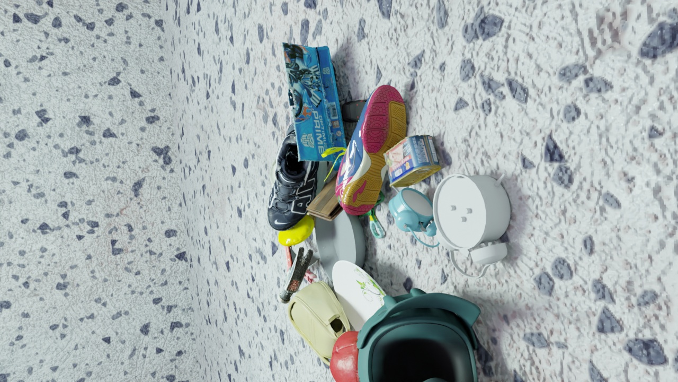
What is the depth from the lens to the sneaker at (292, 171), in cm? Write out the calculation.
Edges: (292, 124), (275, 229)
True size parallel to the image plane: about 22.2 cm
Size in the image = sqrt((292 - 275)^2 + (229 - 124)^2) = 106 px
Focal length: about 490 px
Depth = focal length * true size / size in the image = 490 * 22.2 / 106 = 102.6 cm
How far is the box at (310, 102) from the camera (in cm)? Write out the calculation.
Edges: (305, 46), (323, 161)
True size parallel to the image plane: about 23.1 cm
Size in the image = sqrt((323 - 305)^2 + (161 - 46)^2) = 116 px
Depth = focal length * true size / size in the image = 490 * 23.1 / 116 = 97.6 cm
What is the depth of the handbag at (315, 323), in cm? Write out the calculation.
Edges: (291, 296), (331, 356)
True size parallel to the image plane: about 16.4 cm
Size in the image = sqrt((331 - 291)^2 + (356 - 296)^2) = 72 px
Depth = focal length * true size / size in the image = 490 * 16.4 / 72 = 111.6 cm
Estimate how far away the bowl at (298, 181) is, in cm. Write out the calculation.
Edges: (272, 173), (327, 173)
True size parallel to the image plane: about 12.8 cm
Size in the image = 327 - 272 = 55 px
Depth = focal length * true size / size in the image = 490 * 12.8 / 55 = 114.0 cm
